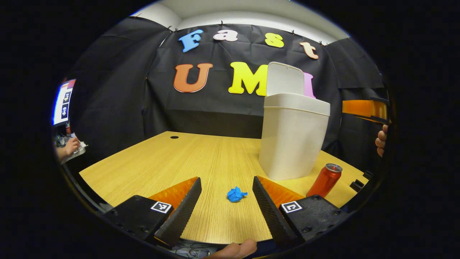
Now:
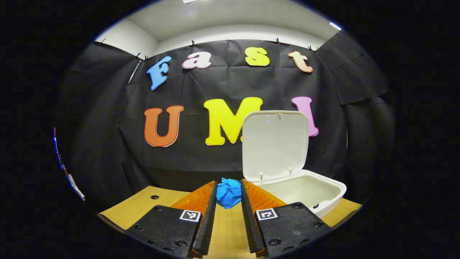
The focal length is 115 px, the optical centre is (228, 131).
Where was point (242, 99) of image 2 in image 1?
[260, 65]
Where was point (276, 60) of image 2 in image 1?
[289, 45]
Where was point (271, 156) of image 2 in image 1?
[280, 88]
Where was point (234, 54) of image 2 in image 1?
[256, 35]
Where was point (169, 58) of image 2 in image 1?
[201, 31]
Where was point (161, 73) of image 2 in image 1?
[193, 40]
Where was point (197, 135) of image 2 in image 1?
[222, 84]
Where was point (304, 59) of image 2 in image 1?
[313, 49]
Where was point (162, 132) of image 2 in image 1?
[192, 81]
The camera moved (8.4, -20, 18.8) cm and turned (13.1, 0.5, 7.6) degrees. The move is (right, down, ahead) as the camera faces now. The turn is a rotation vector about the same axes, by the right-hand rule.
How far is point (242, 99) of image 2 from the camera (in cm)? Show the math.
Same point in image 1: (260, 65)
Lens distortion: too large to triangulate
Depth by eye ≈ 66.1 cm
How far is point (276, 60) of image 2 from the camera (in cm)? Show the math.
Same point in image 1: (289, 45)
Lens distortion: too large to triangulate
Depth by eye ≈ 71.5 cm
